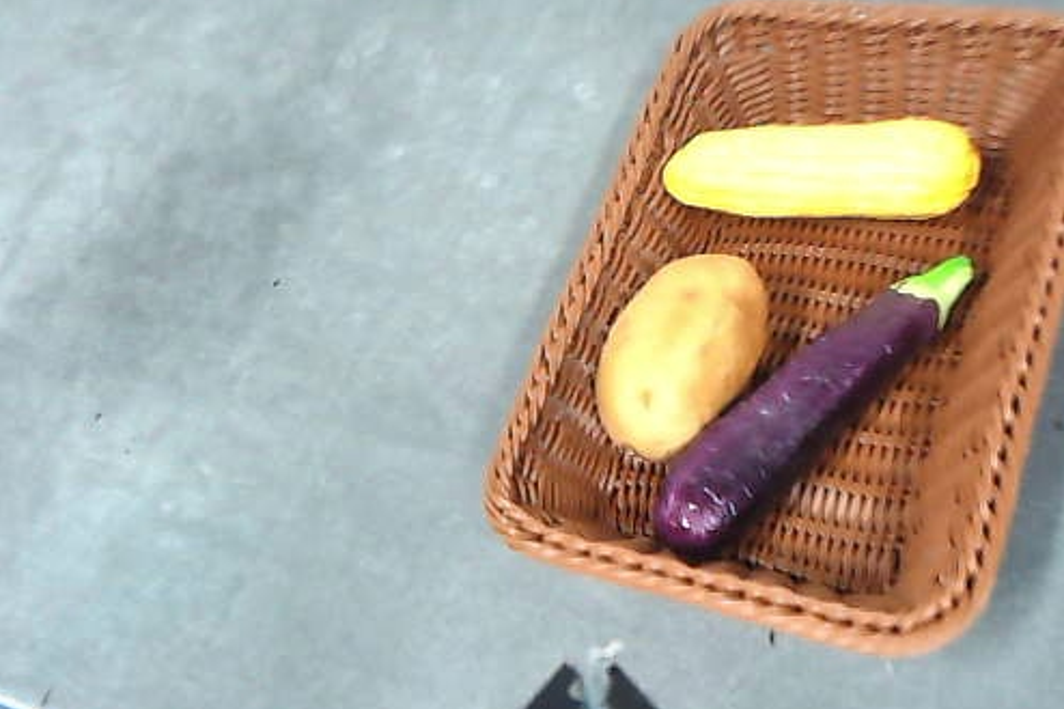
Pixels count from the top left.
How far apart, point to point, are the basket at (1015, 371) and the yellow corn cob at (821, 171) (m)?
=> 0.128 m
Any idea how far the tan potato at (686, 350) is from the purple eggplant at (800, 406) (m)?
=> Roughly 0.050 m.
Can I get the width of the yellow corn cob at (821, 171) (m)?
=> 0.038 m or so.
